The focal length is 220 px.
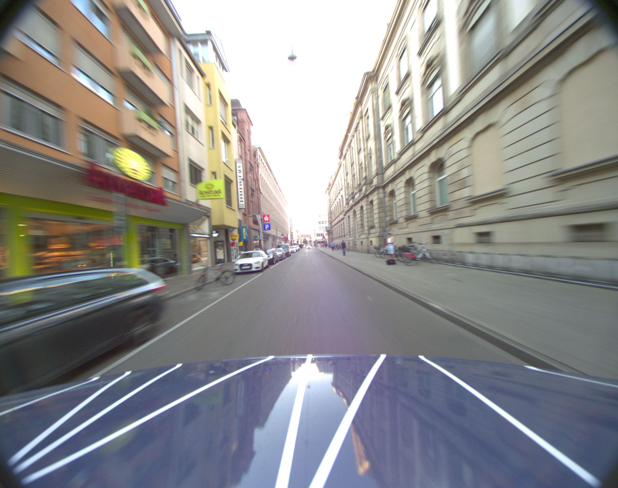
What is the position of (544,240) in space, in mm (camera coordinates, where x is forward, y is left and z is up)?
(6703, -7226, 186)

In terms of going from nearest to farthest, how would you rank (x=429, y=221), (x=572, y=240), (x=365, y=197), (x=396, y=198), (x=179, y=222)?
(x=572, y=240) < (x=179, y=222) < (x=429, y=221) < (x=396, y=198) < (x=365, y=197)

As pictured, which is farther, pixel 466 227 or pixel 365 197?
pixel 365 197

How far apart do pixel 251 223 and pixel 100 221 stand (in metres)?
20.3

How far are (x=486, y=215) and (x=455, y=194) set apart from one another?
2.24m

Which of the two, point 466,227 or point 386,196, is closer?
point 466,227

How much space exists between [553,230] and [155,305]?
34.8 feet

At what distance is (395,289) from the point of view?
23.0 feet

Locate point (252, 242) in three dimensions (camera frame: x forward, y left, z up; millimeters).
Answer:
(28645, 7659, 561)

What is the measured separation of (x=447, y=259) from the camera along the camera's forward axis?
1082 cm

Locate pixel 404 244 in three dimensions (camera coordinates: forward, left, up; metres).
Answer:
(16.66, -7.20, 0.15)

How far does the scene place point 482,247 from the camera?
29.9 feet

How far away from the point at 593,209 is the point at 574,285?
6.62 ft

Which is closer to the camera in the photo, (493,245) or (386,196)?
(493,245)

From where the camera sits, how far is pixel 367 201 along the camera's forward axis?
2423 centimetres

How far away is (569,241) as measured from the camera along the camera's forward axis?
607cm

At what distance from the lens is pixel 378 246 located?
20717mm

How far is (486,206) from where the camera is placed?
29.9ft

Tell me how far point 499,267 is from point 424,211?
255 inches

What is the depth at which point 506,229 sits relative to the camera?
7951 mm

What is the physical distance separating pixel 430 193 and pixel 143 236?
1580 centimetres

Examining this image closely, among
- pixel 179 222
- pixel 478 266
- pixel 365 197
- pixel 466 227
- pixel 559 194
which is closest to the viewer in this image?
pixel 559 194

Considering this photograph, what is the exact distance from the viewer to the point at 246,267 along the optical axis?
13225 millimetres
